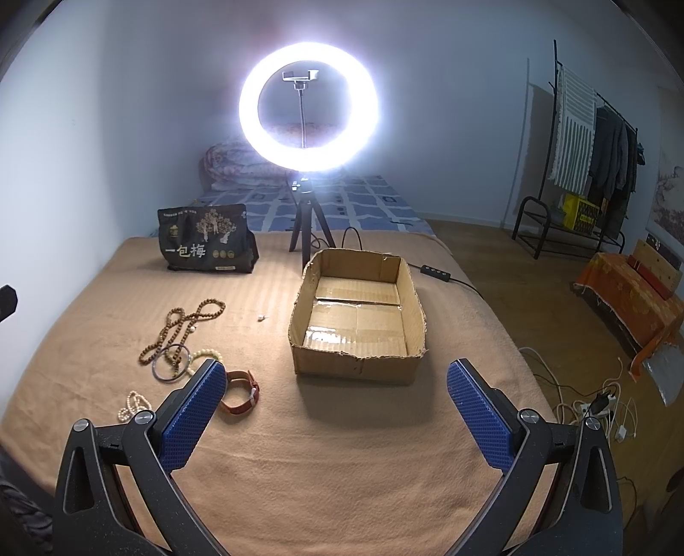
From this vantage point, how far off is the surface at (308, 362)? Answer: 12.1in
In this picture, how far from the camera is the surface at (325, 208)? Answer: 37.8in
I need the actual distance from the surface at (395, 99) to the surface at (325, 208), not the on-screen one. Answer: 42.7in
